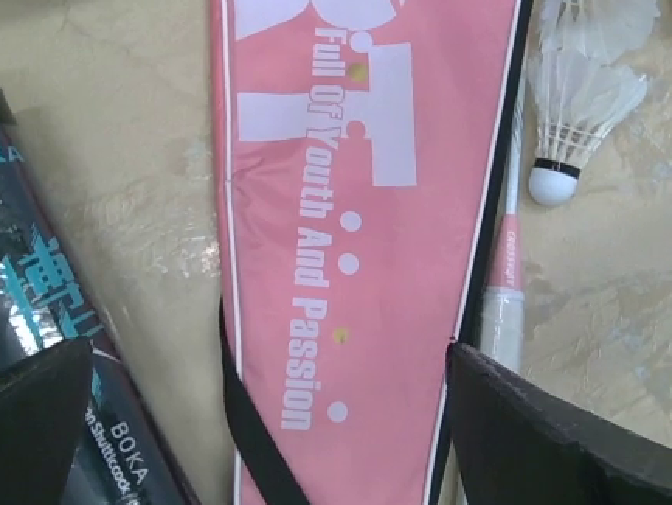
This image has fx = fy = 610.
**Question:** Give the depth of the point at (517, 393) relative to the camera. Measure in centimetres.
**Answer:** 10.8 cm.

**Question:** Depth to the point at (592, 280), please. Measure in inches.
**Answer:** 14.8 in.

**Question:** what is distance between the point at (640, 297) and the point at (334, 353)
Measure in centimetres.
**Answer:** 20.0 cm.

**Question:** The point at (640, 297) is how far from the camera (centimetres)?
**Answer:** 38.0 cm.

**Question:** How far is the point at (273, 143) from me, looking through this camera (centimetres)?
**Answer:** 33.2 cm.

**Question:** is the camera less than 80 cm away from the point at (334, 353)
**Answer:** Yes.

